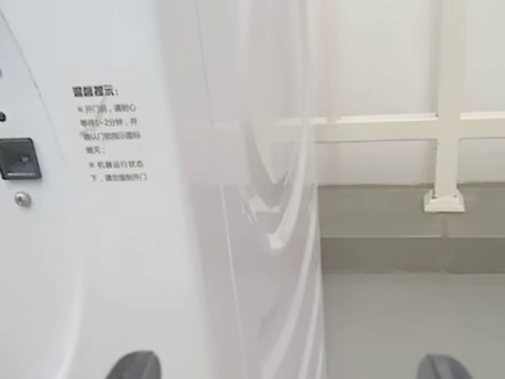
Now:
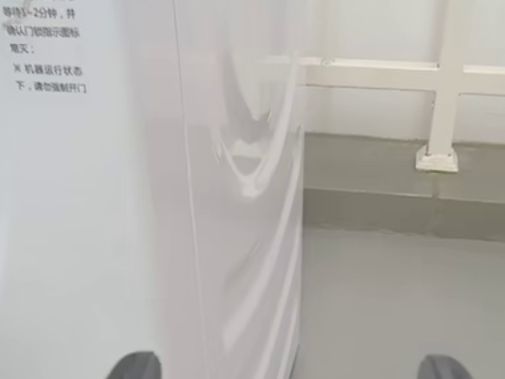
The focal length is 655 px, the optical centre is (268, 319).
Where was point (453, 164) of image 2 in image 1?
[460, 204]
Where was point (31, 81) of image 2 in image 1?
[102, 174]
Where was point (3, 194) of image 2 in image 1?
[79, 265]
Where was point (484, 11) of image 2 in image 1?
[476, 62]
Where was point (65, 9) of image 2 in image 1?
[129, 118]
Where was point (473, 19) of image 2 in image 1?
[466, 70]
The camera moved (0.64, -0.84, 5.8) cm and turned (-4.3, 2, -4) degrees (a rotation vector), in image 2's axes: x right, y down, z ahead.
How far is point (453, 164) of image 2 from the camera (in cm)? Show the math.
In image 1: (460, 204)
Lens distortion: small
With the camera's turn undone = (460, 204) rotated by (4.3, -2, 4) degrees = (447, 167)
Shift in x = 447 − 453 = -6 px, too small to triangulate
Estimated depth ≈ 119.9 cm
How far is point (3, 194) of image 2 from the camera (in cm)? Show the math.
In image 1: (79, 265)
Lens distortion: small
With the camera's turn undone = (79, 265) rotated by (4.3, -2, 4) degrees = (58, 200)
Shift in x = 58 − 3 = 55 px
Pixels from centre = 58 − 268 = -210 px
Depth = (focal length × move right − pixels from centre × move ahead) / shift = (655 × 0.64 − (-210) × 5.8) / 55 = (419.2 − (-1218)) / 55 = 1637.2 / 55 = 29.8 cm
